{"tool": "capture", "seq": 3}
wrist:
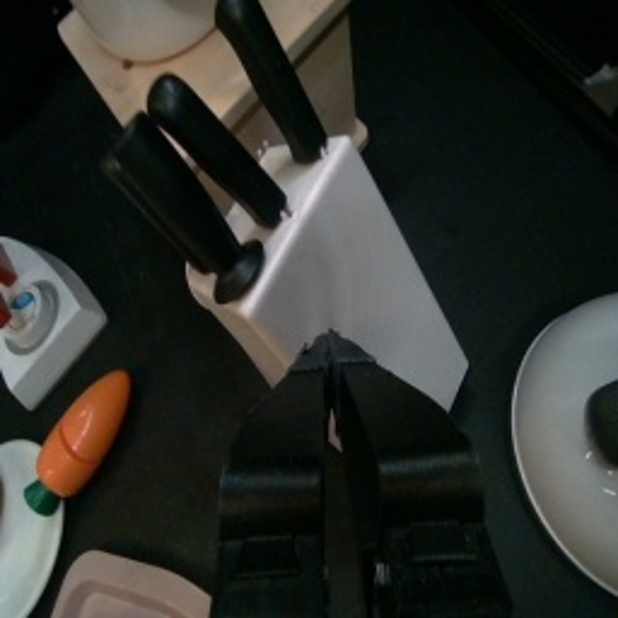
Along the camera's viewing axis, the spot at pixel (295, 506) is 7.0cm out.
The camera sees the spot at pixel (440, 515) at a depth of 7.1cm.
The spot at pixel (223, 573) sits 6.7cm from the camera.
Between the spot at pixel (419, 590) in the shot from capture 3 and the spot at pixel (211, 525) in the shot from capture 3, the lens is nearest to the spot at pixel (419, 590) in the shot from capture 3.
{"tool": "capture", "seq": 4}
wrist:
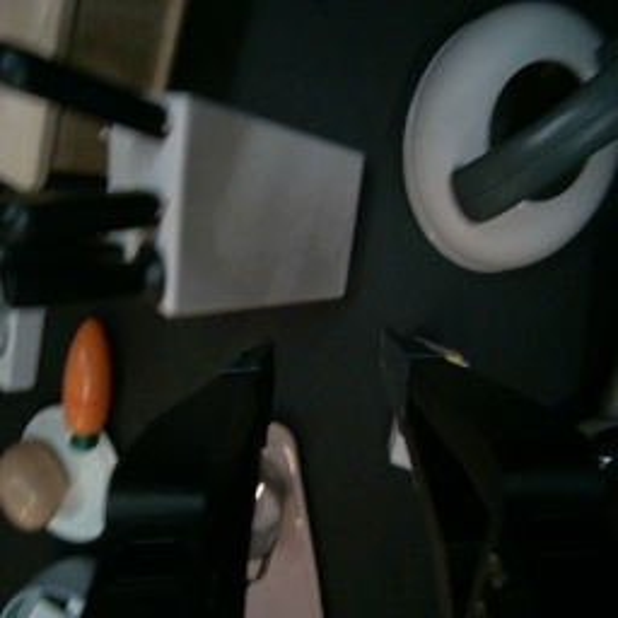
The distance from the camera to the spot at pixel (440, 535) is 10.2cm.
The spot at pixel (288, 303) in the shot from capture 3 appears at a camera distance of 15.1cm.
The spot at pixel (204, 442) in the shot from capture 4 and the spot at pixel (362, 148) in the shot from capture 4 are 23.3cm apart.
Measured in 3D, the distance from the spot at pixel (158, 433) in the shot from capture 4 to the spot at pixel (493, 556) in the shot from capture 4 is 7.3cm.
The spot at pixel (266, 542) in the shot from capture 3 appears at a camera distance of 7.0cm.
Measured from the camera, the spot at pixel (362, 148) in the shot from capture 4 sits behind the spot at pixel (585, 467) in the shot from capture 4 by 20.6cm.
